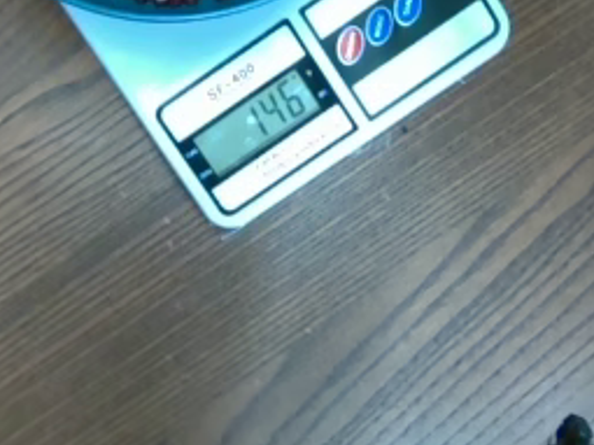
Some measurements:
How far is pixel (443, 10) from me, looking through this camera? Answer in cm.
32.8 centimeters, roughly.
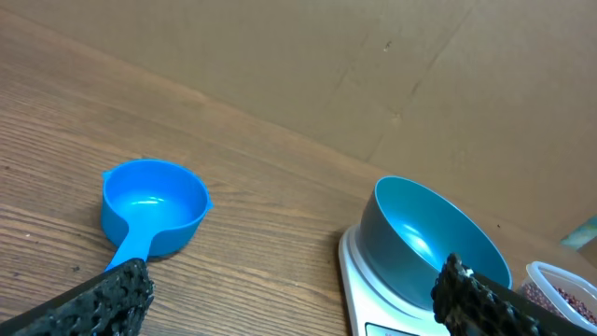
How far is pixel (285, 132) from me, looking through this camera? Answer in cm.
61.2 centimeters, roughly.
